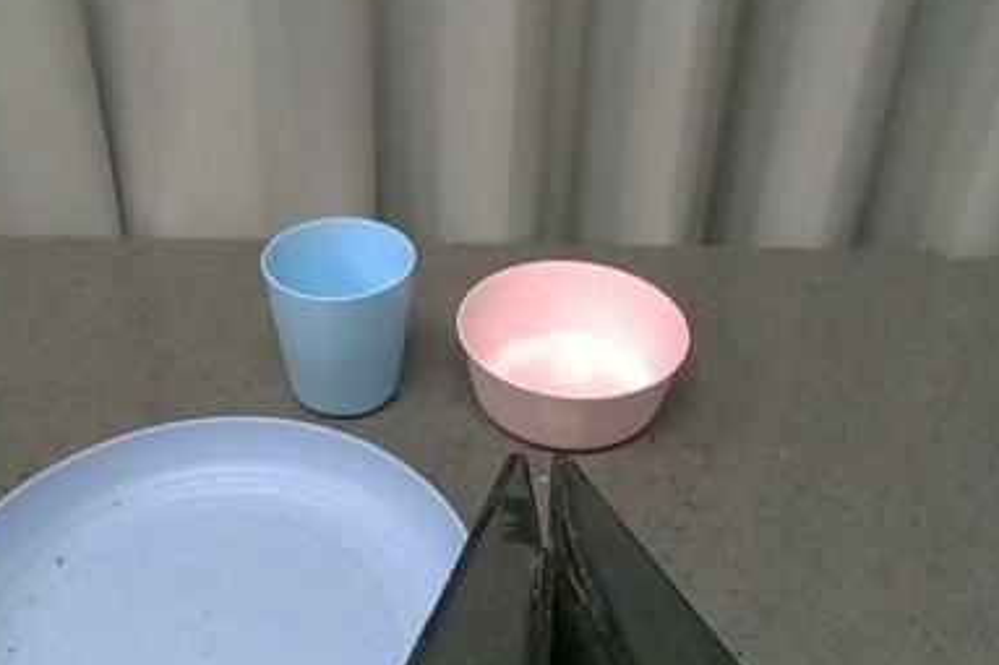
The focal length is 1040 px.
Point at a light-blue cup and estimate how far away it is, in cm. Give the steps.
Position in the image: (340, 316)
Endpoints: (275, 318), (408, 318)
Size in the image = 408 - 275 = 133 px
Real size ~ 6.5 cm
Distance = focal length * real size / size in the image = 1040 * 6.5 / 133 = 50.8 cm
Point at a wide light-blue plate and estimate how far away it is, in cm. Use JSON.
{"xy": [178, 640], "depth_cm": 41.2}
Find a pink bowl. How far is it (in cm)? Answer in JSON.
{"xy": [575, 353], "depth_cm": 58.2}
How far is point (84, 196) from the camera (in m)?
0.69
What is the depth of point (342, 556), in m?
0.45
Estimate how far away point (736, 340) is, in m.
0.61
